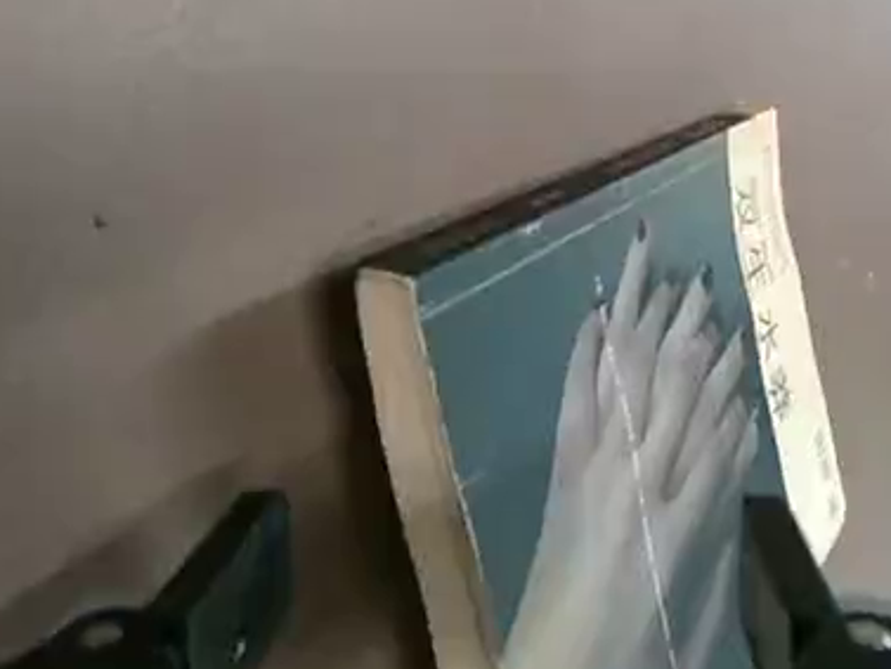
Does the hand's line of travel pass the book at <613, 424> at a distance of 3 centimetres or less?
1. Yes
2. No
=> 1
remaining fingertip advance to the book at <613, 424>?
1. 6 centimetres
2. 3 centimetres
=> 1
